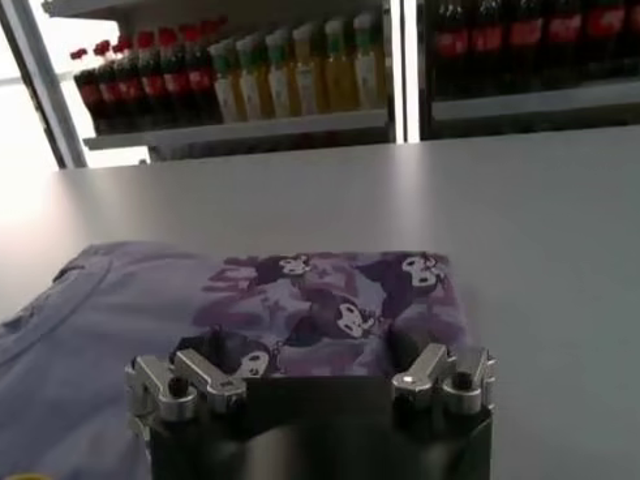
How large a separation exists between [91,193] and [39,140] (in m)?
1.944

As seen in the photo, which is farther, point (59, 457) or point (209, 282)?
point (209, 282)

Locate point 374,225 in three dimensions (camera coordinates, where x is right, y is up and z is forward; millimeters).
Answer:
(45, 12, 365)

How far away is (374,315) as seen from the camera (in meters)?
0.250

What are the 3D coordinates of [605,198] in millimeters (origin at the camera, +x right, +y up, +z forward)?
(224, 32, 351)

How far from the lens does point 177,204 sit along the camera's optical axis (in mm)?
470

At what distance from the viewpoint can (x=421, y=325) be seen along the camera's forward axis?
24.9 centimetres

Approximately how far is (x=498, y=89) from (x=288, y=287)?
0.875 m

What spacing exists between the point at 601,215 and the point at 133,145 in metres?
1.194

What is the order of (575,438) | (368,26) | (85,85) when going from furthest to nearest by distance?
(85,85)
(368,26)
(575,438)

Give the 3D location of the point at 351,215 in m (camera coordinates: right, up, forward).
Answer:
(0.027, 0.021, 0.386)

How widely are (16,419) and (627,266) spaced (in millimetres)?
364

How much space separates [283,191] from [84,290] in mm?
218

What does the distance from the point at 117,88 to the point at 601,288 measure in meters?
1.221

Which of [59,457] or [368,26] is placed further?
[368,26]

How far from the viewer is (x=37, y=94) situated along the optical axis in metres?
1.116

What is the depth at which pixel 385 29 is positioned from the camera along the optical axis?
89.8cm

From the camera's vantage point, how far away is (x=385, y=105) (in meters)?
1.010

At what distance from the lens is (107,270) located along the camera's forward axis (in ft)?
1.102

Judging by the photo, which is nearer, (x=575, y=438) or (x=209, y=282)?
(x=575, y=438)

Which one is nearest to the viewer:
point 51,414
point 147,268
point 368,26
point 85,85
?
point 51,414

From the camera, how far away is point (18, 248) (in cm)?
42.5

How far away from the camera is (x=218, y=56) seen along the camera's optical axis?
105.9 centimetres
